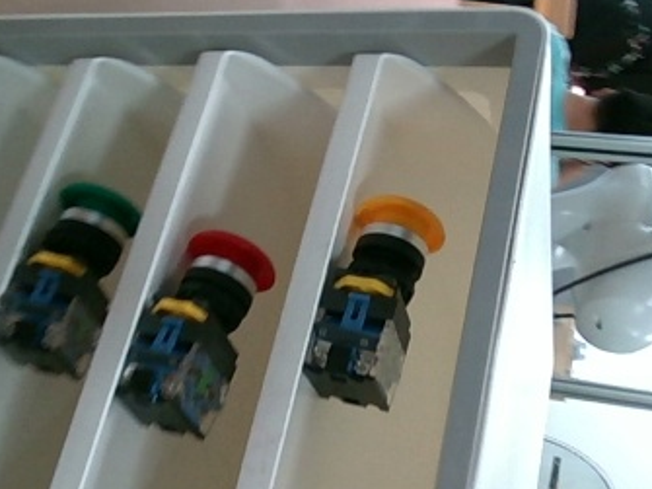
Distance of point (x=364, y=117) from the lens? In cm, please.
29.3 cm
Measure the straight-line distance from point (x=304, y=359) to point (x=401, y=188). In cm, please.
9.0 cm
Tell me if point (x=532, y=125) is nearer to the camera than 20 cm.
nope
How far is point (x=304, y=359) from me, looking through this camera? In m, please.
0.266 m
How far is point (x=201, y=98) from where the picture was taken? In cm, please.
31.7 cm
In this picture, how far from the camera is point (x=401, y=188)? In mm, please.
316 mm
